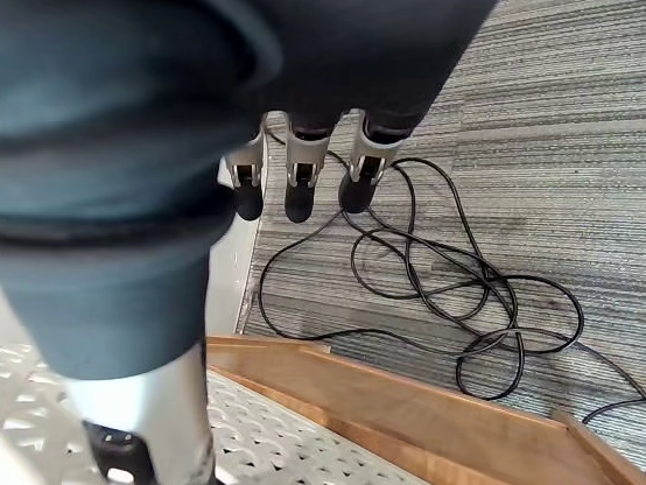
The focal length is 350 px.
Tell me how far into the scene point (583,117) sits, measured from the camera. About 50.2 cm.
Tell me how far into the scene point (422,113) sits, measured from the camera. About 9.8 cm.
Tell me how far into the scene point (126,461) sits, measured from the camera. About 6.1 cm.
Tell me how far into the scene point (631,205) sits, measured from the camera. About 45.4 cm.
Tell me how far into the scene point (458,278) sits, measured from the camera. About 52.1 cm.
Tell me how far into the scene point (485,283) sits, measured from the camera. About 50.4 cm.
